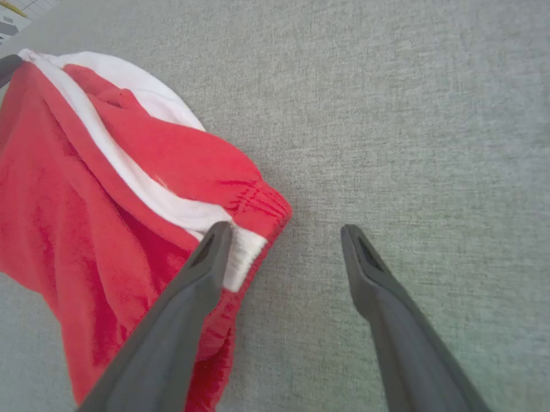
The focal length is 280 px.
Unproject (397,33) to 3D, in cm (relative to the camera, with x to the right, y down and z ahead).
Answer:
(5.2, -7.3, 11.8)

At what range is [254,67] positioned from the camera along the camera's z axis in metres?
0.14

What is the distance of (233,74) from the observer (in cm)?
15.1

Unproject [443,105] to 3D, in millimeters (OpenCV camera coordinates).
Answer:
(63, -38, 104)

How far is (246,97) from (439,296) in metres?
0.12

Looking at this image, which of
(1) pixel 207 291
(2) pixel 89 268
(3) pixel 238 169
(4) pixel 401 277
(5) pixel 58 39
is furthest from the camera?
(5) pixel 58 39

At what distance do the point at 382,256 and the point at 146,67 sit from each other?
18.4 cm

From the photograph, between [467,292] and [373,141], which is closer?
[467,292]

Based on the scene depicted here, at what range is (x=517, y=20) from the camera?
0.10 metres

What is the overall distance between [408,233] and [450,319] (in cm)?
3.1

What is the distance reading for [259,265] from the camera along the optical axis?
11.8 centimetres

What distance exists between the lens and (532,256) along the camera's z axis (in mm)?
86

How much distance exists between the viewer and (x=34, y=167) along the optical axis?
0.20 meters

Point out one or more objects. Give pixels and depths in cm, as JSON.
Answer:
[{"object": "gathered waistband", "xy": [258, 200], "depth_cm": 12.0}]

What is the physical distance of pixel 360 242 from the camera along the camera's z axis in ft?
0.31

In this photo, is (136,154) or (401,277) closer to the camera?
(401,277)

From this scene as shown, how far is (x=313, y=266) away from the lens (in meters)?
0.11

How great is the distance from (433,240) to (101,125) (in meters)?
0.18
